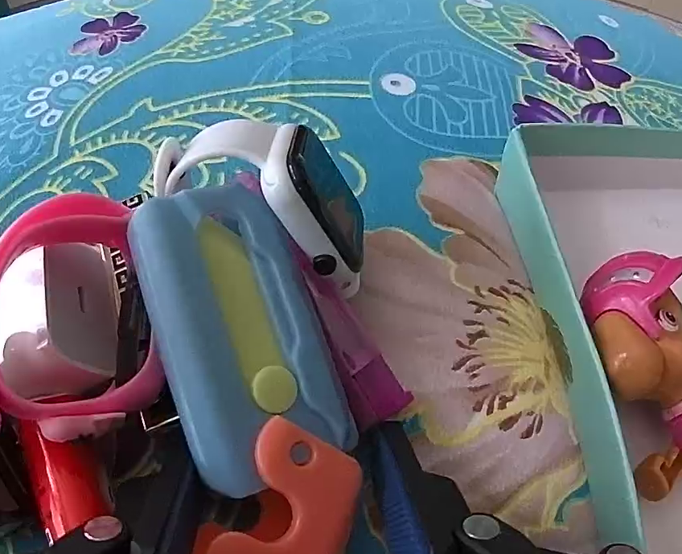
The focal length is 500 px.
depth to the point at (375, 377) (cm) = 12.3
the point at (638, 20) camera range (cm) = 26.1
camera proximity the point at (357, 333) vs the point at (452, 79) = point at (357, 333)
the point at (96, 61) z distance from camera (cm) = 21.1
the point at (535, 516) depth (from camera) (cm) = 11.2
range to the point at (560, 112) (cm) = 19.9
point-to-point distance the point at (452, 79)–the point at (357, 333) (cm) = 13.7
